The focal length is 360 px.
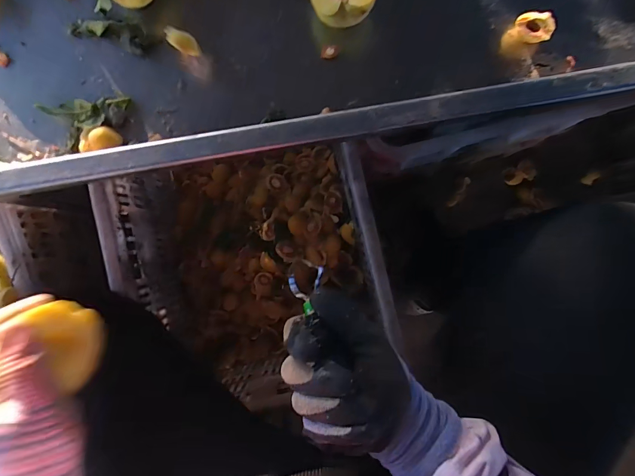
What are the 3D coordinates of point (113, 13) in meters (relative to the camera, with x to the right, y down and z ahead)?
(-0.204, -0.225, 0.362)

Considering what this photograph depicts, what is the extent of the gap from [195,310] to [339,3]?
0.53 meters

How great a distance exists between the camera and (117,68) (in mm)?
365

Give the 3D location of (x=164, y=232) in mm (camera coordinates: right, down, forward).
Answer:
(-273, -10, 648)

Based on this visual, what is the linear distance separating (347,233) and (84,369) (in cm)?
39.0

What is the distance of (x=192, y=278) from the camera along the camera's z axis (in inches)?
25.81

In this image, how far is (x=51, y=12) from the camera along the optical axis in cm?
36.9

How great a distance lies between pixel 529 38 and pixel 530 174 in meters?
0.45

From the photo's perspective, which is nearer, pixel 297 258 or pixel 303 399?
pixel 303 399

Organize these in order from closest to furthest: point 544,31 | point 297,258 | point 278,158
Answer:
point 544,31 → point 297,258 → point 278,158

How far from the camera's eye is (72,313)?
267 millimetres

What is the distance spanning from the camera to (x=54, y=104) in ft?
1.19

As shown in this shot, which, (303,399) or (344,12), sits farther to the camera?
(344,12)

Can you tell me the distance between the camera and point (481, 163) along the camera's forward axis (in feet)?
2.37

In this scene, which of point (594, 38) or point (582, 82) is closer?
point (582, 82)

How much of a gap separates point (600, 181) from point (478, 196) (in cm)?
23.1

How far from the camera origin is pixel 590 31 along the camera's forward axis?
1.145 ft

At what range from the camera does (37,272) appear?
0.53 meters

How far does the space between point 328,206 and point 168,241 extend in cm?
29.6

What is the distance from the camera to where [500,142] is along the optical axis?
564mm

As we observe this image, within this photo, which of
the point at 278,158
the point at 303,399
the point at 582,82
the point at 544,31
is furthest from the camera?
the point at 278,158

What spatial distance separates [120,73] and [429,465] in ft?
1.45

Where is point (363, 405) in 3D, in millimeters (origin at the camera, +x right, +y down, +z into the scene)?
(31, 113, 246)
